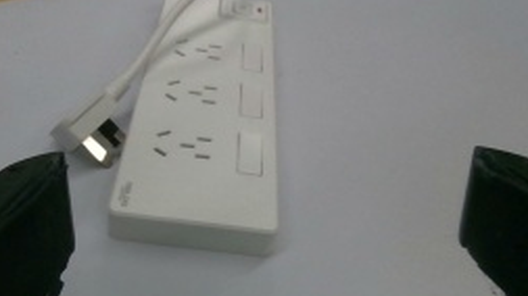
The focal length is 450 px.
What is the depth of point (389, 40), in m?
0.397
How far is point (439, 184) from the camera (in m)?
0.292
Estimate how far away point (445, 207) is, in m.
0.281
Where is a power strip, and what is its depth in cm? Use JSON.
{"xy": [195, 182], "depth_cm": 23.9}
